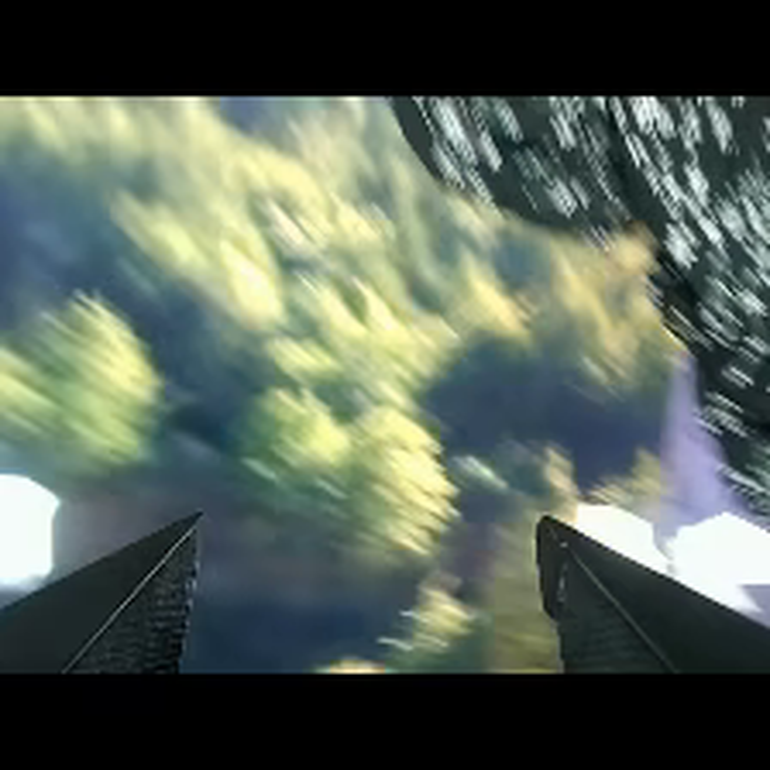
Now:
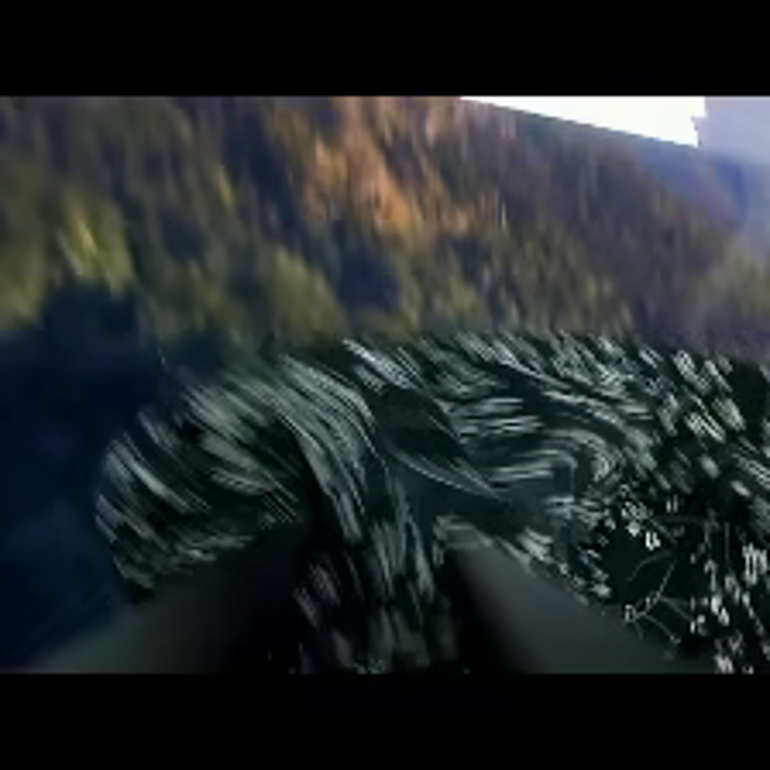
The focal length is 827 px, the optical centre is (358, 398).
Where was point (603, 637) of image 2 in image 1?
on the gripper
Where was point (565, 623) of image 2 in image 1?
on the gripper
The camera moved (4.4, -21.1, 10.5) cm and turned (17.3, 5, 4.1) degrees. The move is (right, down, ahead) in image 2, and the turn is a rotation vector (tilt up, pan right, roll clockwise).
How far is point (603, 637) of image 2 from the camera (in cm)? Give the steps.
Same point in image 1: it moves with the camera, so can't triangulate
Depth ≈ 11.4 cm
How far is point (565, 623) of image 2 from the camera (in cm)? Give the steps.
Same point in image 1: it moves with the camera, so can't triangulate
Depth ≈ 11.9 cm
